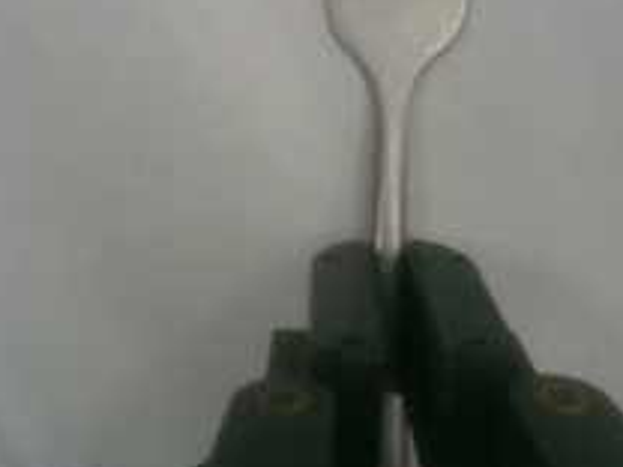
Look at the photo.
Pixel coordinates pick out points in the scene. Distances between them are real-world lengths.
From the point at [399, 453] to the point at [10, 384] it is 3 inches.
From the point at [178, 190] to the point at [345, 214] it is 1 inch.
From the point at [603, 226] to the point at [223, 40] it is 3 inches.
The distance between the lens and the point at [603, 226] is 4 inches.
Along the camera's viewing axis, the point at [244, 109] is 4 inches out.
The z-distance from the camera to the point at [178, 190] is 4 inches.
